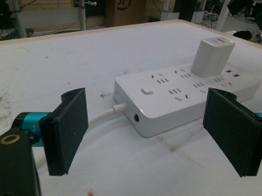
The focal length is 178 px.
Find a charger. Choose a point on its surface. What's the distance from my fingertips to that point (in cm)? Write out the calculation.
Where the fingertips would meet: at (145, 109), depth ≈ 11.4 cm
Charger: at (213, 56), depth ≈ 23.7 cm
Ahead = object depth − fingertip depth = 23.7 − 11.4 = 12.3 cm
Right of the fingertips ≈ 10.2 cm
Down from the fingertips ≈ -6.4 cm
Total distance = √(ahead² + right² + down²) = √(12.3² + 10.2² + (-6.4)²) = 17.2 cm
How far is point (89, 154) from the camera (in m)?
0.17
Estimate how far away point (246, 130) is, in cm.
7.4
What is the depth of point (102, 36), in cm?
44.4
